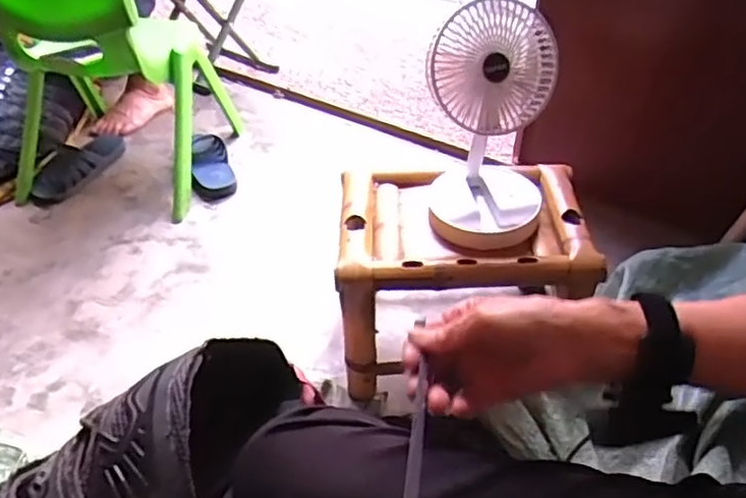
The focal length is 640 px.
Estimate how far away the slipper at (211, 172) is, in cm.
139.7
